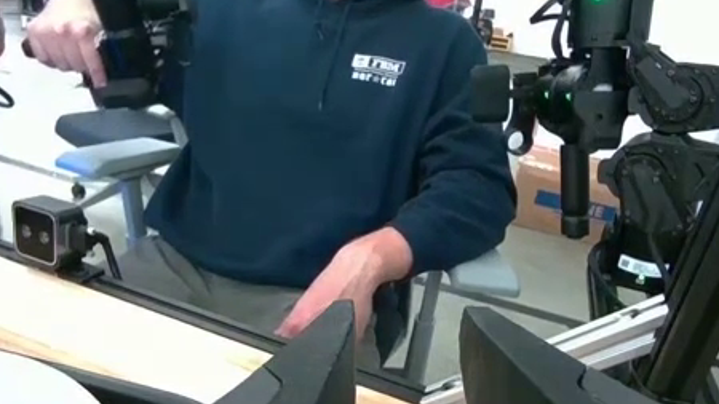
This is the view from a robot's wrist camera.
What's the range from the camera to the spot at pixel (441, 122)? About 72.3 cm from the camera.
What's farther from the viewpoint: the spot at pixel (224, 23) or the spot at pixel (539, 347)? It would be the spot at pixel (224, 23).
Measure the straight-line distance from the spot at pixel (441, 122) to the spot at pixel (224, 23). About 33.0 cm apart.
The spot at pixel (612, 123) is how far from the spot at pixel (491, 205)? Estimated: 29.2 cm.
